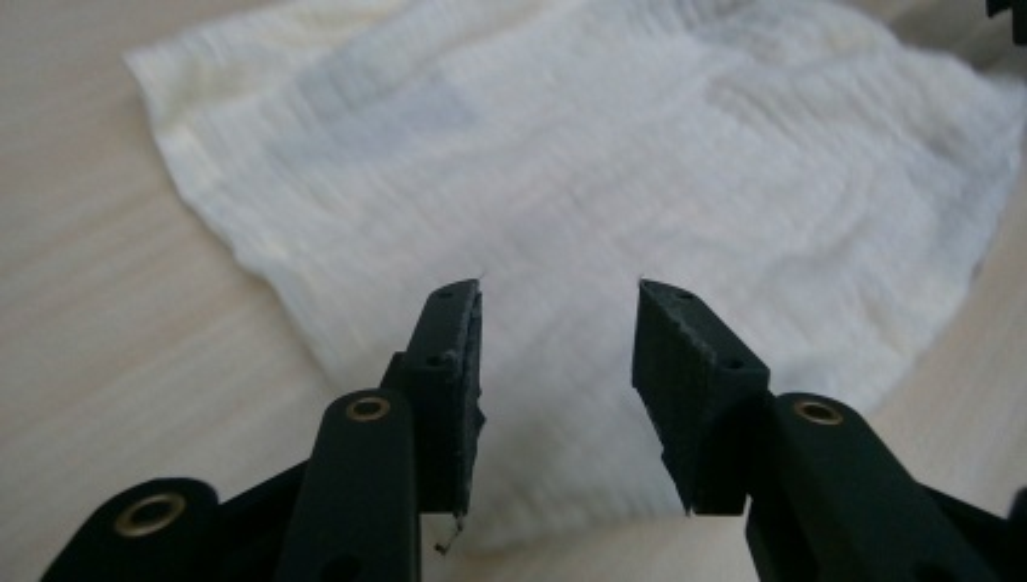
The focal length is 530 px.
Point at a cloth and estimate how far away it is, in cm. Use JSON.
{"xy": [715, 146], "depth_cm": 20.2}
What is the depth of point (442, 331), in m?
0.085
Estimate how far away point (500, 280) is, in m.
0.167
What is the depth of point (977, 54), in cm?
24.3
